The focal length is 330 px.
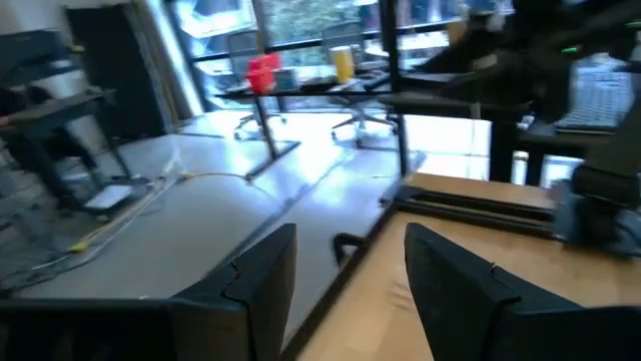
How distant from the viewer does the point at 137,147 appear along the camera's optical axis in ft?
15.288

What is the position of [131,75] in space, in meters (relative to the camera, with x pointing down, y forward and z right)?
(-1.410, 4.190, -2.502)

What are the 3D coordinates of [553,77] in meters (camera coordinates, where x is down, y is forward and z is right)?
(-0.095, 0.287, 0.206)

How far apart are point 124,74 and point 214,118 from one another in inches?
51.70

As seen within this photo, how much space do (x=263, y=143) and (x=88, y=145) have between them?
1963mm

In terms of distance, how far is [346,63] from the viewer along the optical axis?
226.0cm

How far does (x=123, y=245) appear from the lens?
255.2 centimetres

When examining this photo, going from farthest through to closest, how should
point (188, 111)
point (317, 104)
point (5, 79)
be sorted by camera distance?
point (188, 111), point (317, 104), point (5, 79)

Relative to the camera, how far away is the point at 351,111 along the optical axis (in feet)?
13.219

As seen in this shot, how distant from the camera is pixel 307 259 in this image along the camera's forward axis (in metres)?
2.045

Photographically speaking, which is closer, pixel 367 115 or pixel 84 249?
pixel 84 249

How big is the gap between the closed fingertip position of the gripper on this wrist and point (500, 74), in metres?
0.281

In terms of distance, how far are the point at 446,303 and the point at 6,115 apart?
3.886 metres

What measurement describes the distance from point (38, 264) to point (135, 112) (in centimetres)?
249.0

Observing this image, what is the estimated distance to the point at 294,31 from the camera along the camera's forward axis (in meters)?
3.842

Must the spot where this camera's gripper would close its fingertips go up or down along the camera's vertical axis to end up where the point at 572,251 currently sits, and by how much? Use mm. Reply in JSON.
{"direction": "down", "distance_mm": 98}

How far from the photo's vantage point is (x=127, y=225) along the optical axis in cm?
283.2

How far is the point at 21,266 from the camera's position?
248.8cm

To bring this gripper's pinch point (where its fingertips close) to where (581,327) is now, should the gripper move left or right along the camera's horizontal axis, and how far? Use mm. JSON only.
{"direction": "right", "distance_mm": 22}

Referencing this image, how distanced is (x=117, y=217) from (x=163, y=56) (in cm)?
264.5

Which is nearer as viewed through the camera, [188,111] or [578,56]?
[578,56]

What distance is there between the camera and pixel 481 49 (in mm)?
368

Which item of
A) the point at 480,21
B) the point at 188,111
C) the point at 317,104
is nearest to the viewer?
the point at 480,21

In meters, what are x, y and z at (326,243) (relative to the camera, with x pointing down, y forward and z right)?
(0.390, 2.143, 0.016)

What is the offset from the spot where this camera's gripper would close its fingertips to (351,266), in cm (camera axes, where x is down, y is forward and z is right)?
(13.8, 50.9, 4.2)

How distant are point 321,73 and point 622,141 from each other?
89.81 inches

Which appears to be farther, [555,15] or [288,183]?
[288,183]
